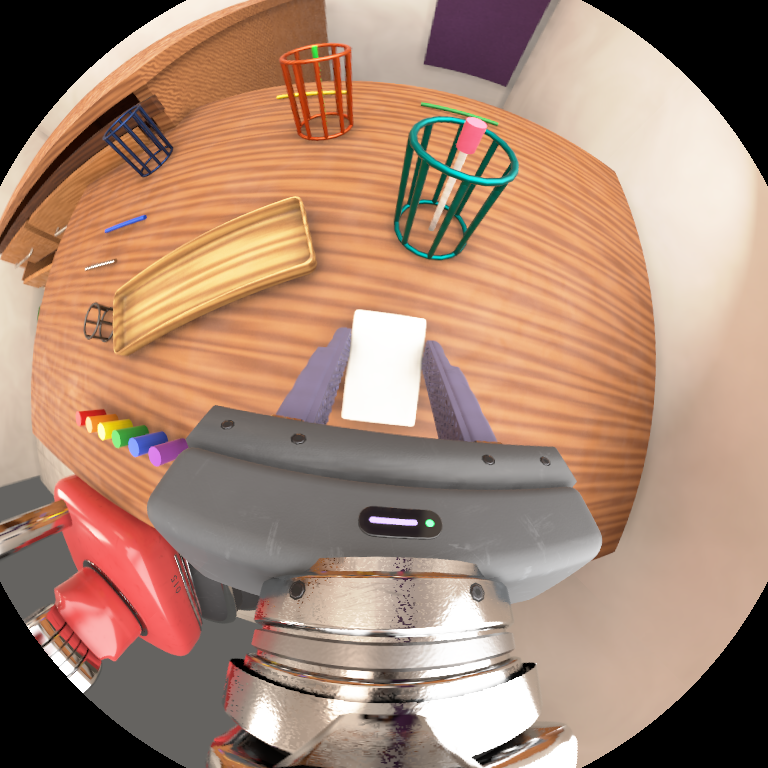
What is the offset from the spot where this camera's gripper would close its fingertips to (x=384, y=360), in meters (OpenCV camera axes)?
(-0.002, 0.010, 0.000)

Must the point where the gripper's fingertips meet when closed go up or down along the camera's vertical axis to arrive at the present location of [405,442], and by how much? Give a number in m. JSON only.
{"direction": "down", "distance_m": 0.047}

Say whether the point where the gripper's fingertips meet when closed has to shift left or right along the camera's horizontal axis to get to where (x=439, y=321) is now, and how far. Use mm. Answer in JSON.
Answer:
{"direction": "right", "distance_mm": 51}

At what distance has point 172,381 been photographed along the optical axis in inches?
8.82

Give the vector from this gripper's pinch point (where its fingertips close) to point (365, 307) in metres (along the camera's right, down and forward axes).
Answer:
(-0.020, -0.043, 0.030)

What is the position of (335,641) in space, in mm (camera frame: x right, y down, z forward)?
(-7, 39, 25)

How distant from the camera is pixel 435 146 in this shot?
0.24m

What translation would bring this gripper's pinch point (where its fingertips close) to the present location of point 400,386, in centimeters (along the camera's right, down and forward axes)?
(1.0, 3.1, 0.0)

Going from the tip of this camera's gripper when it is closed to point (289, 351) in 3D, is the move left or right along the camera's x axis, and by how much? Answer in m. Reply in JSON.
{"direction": "left", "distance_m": 0.091}

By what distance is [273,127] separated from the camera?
0.750 feet

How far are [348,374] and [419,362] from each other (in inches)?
2.27

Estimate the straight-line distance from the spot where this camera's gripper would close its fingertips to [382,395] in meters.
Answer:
0.04

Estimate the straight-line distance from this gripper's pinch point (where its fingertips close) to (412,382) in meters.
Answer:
0.03

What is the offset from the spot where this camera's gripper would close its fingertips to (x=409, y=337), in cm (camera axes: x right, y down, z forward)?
(1.8, -0.9, 0.1)

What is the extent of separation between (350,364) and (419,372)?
56 millimetres

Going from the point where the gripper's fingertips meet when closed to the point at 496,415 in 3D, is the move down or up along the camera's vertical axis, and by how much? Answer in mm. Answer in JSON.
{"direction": "down", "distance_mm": 61}

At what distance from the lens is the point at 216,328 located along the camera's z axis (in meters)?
0.23

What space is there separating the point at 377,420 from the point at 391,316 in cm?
8.5

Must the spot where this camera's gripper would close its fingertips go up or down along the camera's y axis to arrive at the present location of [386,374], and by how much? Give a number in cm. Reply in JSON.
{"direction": "down", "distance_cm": 2.1}

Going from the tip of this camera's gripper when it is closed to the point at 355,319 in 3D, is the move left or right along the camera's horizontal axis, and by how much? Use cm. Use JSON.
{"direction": "left", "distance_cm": 2.6}
